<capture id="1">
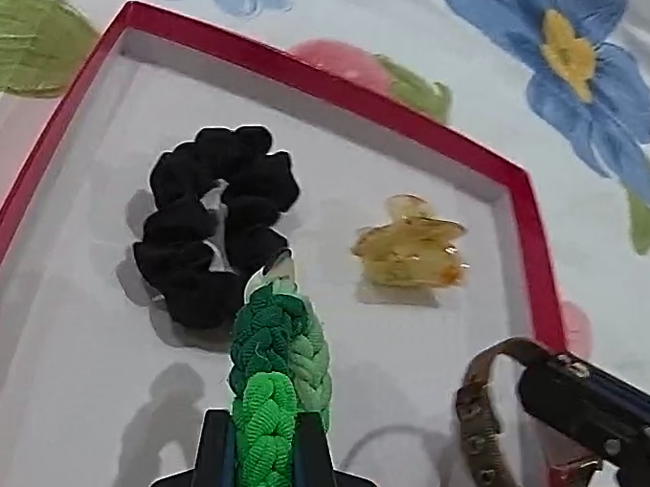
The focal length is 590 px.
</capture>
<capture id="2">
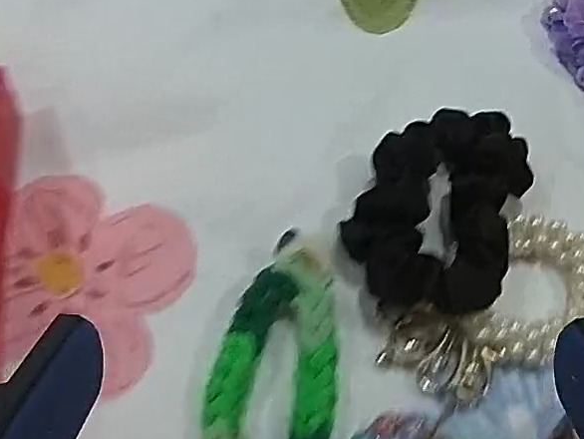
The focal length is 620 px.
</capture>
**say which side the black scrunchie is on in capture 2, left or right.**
Right

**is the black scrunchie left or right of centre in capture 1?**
Left

